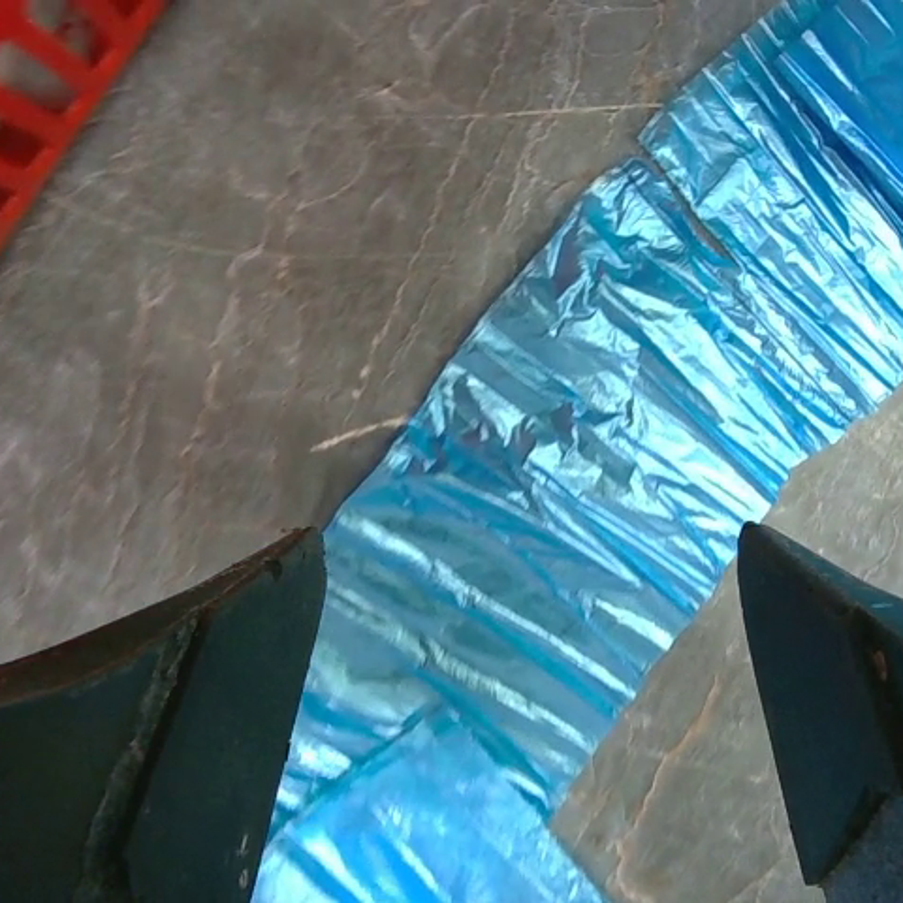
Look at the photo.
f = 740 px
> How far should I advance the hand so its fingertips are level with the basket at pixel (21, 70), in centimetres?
8.2 centimetres
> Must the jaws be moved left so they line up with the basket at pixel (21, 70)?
Yes
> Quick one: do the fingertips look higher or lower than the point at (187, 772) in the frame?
Higher
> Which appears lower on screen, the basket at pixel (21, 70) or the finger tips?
The finger tips
